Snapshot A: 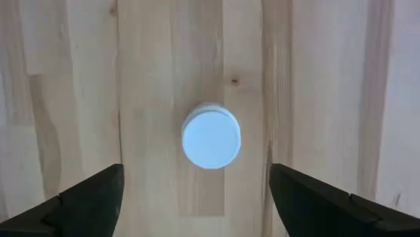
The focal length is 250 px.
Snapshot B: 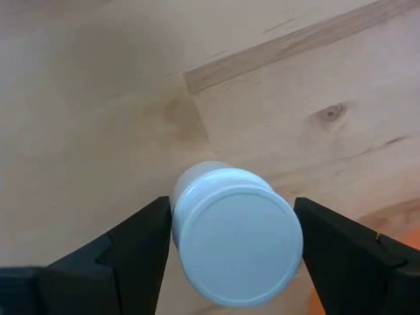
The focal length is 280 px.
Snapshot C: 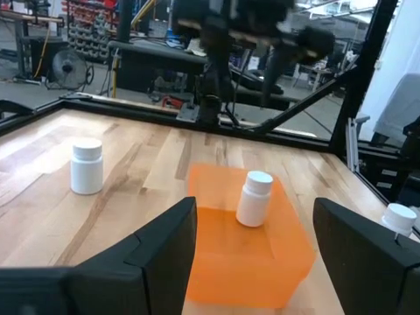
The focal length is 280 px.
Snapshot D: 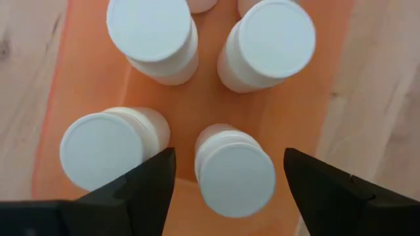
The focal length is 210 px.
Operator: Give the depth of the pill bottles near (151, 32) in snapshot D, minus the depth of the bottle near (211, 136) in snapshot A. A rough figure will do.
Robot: -0.06 meters.
